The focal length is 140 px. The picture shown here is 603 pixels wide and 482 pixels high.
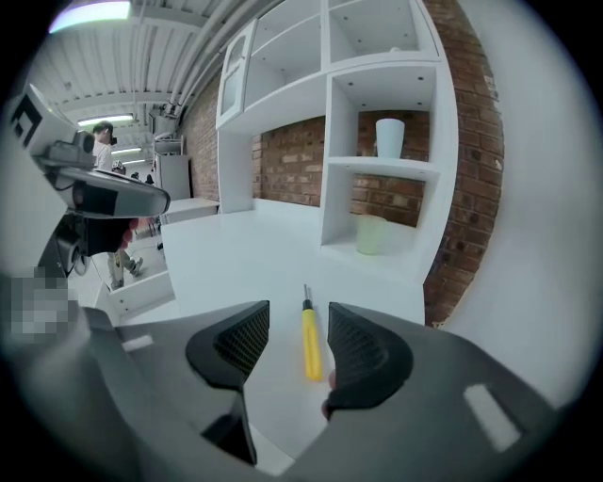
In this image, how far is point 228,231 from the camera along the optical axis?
1.834 feet

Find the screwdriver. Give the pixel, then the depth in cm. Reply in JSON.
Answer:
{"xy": [310, 344], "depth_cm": 15.6}

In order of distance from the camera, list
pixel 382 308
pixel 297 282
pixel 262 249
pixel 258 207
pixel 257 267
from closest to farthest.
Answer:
pixel 382 308 → pixel 297 282 → pixel 257 267 → pixel 262 249 → pixel 258 207

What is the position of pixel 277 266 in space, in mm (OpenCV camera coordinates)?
(-55, 73, 337)

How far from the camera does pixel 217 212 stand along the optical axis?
54.00 inches

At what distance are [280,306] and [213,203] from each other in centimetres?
158.8

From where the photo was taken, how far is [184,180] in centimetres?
218.1

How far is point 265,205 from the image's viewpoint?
36.03 inches

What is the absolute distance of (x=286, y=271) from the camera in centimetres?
32.3

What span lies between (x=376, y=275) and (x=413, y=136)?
0.563 meters

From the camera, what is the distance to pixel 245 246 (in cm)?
43.5

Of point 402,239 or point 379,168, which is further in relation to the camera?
point 402,239

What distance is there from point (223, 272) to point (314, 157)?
27.30 inches

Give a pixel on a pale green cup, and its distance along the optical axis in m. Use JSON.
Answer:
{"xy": [371, 233], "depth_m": 0.358}

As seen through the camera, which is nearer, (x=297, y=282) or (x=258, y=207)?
(x=297, y=282)

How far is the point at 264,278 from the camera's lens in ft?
0.968

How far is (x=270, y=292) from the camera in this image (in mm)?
258

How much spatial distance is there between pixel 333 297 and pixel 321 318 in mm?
56

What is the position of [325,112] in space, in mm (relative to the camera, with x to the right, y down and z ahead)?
(111, -545, 506)

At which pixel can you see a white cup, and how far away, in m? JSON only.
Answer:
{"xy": [388, 137], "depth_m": 0.298}
